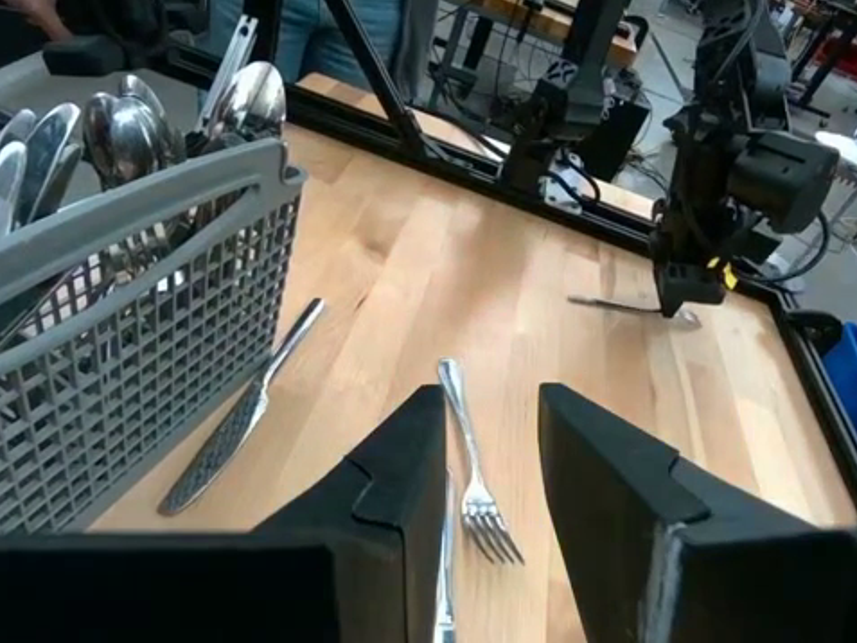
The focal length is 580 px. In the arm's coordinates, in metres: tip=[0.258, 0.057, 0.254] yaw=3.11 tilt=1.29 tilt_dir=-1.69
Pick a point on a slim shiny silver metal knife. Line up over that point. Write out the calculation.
Slim shiny silver metal knife: pixel (229, 437)
Where the gripper would land: below the image
Gap right in the image ≈ -0.080 m
Gap up in the image ≈ 0.180 m
Image right, in the arm's axes = (cos(yaw), sin(yaw)) = (cos(3.11), sin(3.11)) = (-1.000, 0.032)
Image up, in the arm's axes = (-sin(yaw), cos(yaw)) = (-0.032, -1.000)
Move = gap right × image right + gap up × image up = -0.080 × (-1.000, 0.032) + 0.180 × (-0.032, -1.000) = (0.074, -0.183) m
Target = tip + move = (0.258, 0.057) + (0.074, -0.183) = (0.332, -0.126) m
Length of the move = √(0.074² + (-0.183)²) = 0.197 m
Lined up already (within 0.02 m)? 0.197 ≥ 0.02, so no
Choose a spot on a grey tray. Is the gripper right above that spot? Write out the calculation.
Grey tray: pixel (9, 446)
Where the gripper would land: below the image
Gap right in the image ≈ -0.143 m
Gap up in the image ≈ 0.074 m
Image right, in the arm's axes = (cos(yaw), sin(yaw)) = (cos(3.11), sin(3.11)) = (-1.000, 0.032)
Image up, in the arm's axes = (-sin(yaw), cos(yaw)) = (-0.032, -1.000)
Move = gap right × image right + gap up × image up = -0.143 × (-1.000, 0.032) + 0.074 × (-0.032, -1.000) = (0.141, -0.079) m
Target = tip + move = (0.258, 0.057) + (0.141, -0.079) = (0.399, -0.022) m
Length of the move = √(0.141² + (-0.079)²) = 0.162 m
Lined up (within 0.02 m)? 0.162 ≥ 0.02, so no
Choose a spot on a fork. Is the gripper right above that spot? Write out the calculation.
Fork: pixel (484, 523)
Where the gripper would land: below the image
Gap right in the image ≈ 0.098 m
Gap up in the image ≈ 0.151 m
Image right, in the arm's axes = (cos(yaw), sin(yaw)) = (cos(3.11), sin(3.11)) = (-1.000, 0.032)
Image up, in the arm's axes = (-sin(yaw), cos(yaw)) = (-0.032, -1.000)
Move = gap right × image right + gap up × image up = 0.098 × (-1.000, 0.032) + 0.151 × (-0.032, -1.000) = (-0.103, -0.148) m
Target = tip + move = (0.258, 0.057) + (-0.103, -0.148) = (0.155, -0.091) m
Length of the move = √((-0.103)² + (-0.148)²) = 0.180 m
Lined up (within 0.02 m)? 0.180 ≥ 0.02, so no
